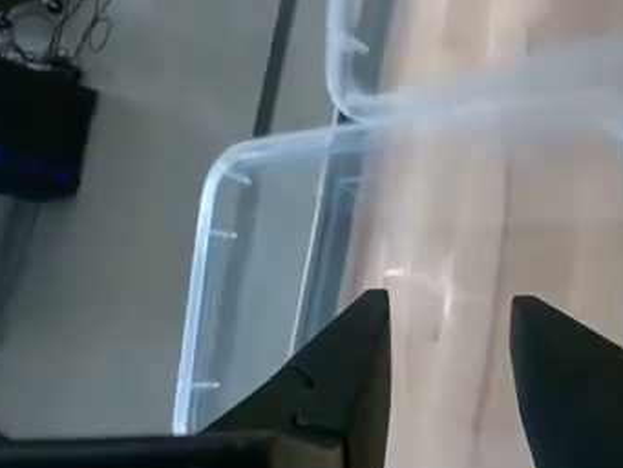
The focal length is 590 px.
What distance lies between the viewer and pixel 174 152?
2302 millimetres

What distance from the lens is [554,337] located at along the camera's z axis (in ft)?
0.269

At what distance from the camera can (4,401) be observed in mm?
2844

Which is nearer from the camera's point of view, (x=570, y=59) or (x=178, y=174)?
(x=570, y=59)

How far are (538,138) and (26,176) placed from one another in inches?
98.70

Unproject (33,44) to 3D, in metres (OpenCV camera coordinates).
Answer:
(-1.368, -0.949, 3.155)

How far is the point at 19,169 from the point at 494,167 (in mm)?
2478

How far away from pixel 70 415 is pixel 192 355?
7.828 ft

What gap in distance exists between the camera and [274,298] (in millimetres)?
398

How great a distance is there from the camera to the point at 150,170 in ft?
7.821

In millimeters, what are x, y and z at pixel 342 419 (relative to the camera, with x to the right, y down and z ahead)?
(3, 19, 63)

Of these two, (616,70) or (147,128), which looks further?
(147,128)

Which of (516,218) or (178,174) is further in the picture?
(178,174)

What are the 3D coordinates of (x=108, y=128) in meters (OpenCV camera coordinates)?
(-0.842, -0.446, 2.639)

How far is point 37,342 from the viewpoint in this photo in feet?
8.970

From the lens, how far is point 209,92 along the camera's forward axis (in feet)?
7.290

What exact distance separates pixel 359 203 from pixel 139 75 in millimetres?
2289

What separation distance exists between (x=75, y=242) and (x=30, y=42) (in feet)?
3.955

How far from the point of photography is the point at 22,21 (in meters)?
3.273

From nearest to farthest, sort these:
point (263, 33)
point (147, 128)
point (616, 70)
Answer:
point (616, 70), point (263, 33), point (147, 128)

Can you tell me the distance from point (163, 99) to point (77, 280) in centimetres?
83.2

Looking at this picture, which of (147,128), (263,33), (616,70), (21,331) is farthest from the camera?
(21,331)

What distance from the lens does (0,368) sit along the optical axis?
292.1cm
